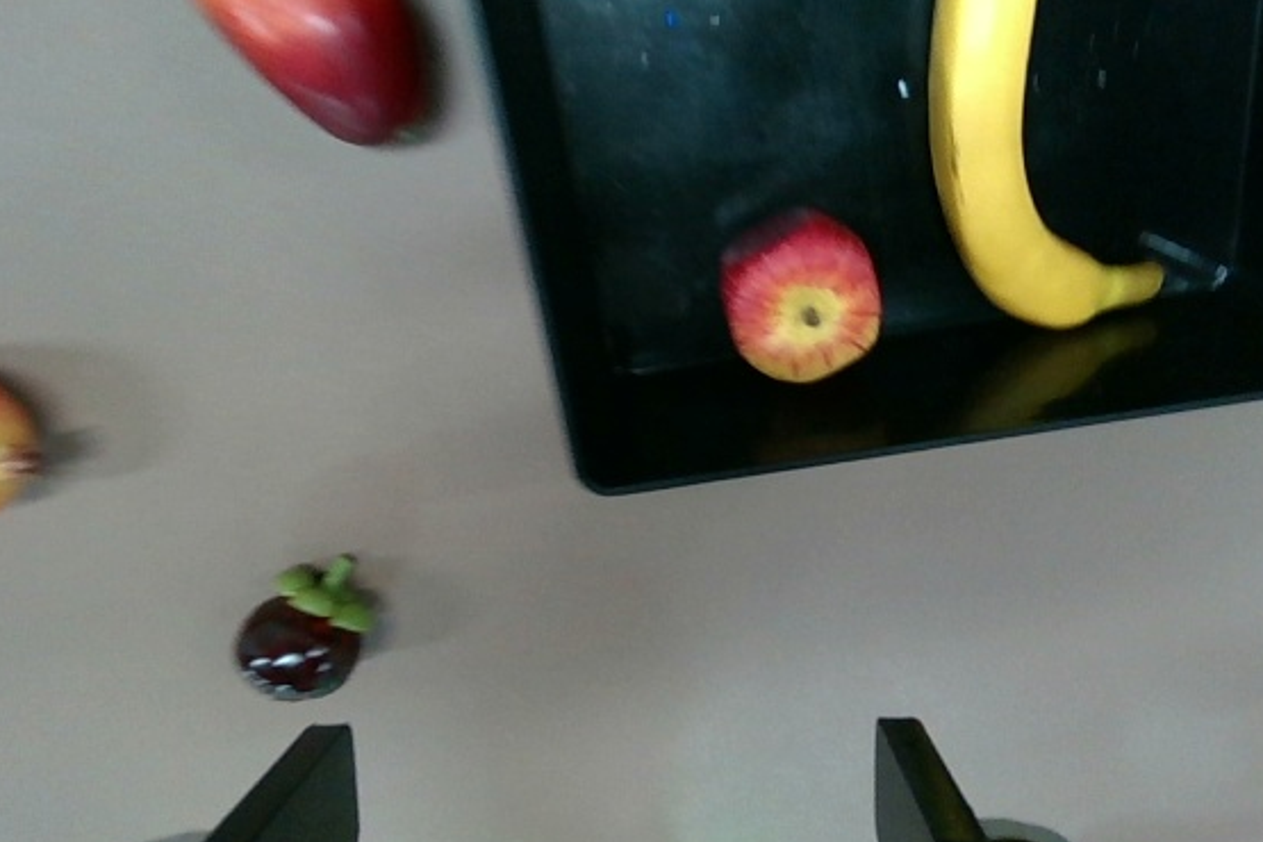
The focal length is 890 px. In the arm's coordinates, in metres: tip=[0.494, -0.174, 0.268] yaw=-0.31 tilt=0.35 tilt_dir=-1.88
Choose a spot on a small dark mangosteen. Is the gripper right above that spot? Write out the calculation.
Small dark mangosteen: at (296, 633)
Where the gripper would land: (650, 292)
Offset right in the picture ≈ -0.179 m
Offset up in the picture ≈ -0.158 m
Picture right, in the arm's axes = (cos(yaw), sin(yaw)) = (cos(-0.31), sin(-0.31)) = (0.952, -0.305)
Picture up, in the arm's axes = (-sin(yaw), cos(yaw)) = (0.305, 0.952)
Move = offset right × picture right + offset up × picture up = -0.179 × (0.952, -0.305) + (-0.158) × (0.305, 0.952) = (-0.219, -0.096) m
Target = tip + move = (0.494, -0.174) + (-0.219, -0.096) = (0.275, -0.270) m
Distance to move = √((-0.219)² + (-0.096)²) = 0.239 m
Lined up (within 0.02 m)? 0.239 ≥ 0.02, so no
